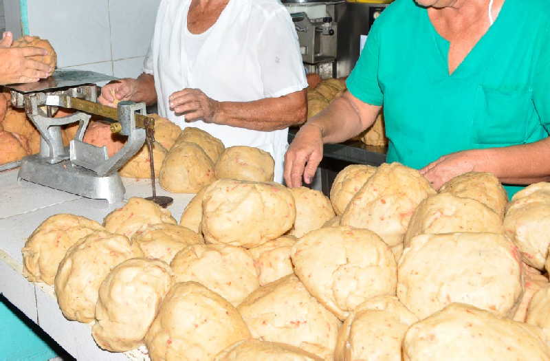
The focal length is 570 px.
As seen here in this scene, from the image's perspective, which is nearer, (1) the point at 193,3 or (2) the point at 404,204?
(2) the point at 404,204

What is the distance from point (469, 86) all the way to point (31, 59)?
6.08 feet

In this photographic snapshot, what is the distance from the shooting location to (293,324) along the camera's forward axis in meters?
1.32

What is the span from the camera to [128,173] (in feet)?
8.45

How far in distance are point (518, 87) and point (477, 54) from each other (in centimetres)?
20

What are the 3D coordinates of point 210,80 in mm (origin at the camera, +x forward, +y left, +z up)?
(3191, 357, 558)

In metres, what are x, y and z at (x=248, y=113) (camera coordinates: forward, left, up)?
(3.05, 0.14, 0.35)

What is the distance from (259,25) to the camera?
119 inches

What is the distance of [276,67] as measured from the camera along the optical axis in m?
3.05

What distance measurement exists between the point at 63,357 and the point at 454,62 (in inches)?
95.6

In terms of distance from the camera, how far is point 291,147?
89.9 inches

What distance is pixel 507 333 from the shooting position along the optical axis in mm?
1026

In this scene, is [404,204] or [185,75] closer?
[404,204]

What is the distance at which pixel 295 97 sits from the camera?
3115 millimetres

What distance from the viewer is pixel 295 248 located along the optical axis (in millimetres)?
1422

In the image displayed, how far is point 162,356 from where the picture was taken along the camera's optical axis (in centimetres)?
129

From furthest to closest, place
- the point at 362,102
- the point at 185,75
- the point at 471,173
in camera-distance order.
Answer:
1. the point at 185,75
2. the point at 362,102
3. the point at 471,173

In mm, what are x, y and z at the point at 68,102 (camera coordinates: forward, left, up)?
(2344, 844, 320)

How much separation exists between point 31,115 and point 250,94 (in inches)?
47.9

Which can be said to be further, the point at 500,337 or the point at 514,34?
the point at 514,34

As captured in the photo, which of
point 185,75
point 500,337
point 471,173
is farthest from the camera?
point 185,75

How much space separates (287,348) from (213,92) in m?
2.22

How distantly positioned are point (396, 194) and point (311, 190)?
0.40 metres
